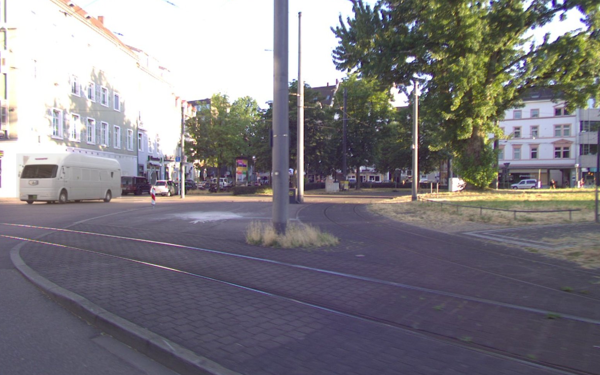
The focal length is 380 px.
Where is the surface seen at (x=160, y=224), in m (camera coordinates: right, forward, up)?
(-4.78, 13.08, -1.24)

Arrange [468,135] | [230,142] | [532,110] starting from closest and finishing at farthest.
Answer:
[468,135] → [230,142] → [532,110]

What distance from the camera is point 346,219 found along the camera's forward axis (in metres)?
16.1

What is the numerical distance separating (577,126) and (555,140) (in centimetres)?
372

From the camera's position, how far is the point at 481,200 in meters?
23.9

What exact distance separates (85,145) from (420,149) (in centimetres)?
3783

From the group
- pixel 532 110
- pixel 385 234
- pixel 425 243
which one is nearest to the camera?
pixel 425 243

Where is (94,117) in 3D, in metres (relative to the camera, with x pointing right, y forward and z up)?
(-21.93, 40.48, 7.28)

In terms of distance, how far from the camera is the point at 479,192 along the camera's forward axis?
28.0m

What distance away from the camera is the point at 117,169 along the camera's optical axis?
151 ft

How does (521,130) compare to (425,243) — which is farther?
(521,130)

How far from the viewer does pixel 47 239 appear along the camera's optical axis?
33.5 feet

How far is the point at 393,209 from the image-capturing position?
19473 millimetres

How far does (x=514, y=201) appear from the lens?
22756 millimetres

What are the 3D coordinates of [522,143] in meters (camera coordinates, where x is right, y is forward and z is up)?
(40.57, 71.11, 7.72)

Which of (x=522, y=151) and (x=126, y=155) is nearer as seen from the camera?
(x=126, y=155)

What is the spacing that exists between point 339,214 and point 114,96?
3731cm

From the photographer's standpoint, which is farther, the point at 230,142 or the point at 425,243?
the point at 230,142

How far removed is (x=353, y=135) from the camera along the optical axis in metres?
43.4

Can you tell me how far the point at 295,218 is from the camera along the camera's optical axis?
633 inches

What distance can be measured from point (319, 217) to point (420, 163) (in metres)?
34.8

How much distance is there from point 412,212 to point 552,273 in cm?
1013

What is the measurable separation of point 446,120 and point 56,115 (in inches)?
1323
